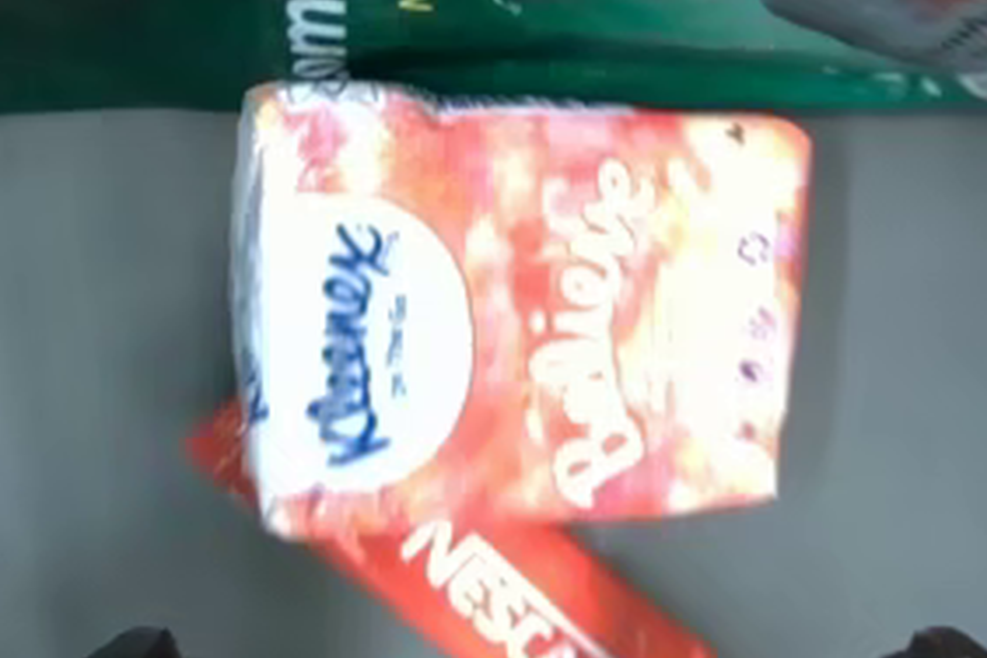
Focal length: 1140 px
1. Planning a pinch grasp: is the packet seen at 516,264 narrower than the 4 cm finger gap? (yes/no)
no
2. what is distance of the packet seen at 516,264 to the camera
I'd say 14.1 cm.
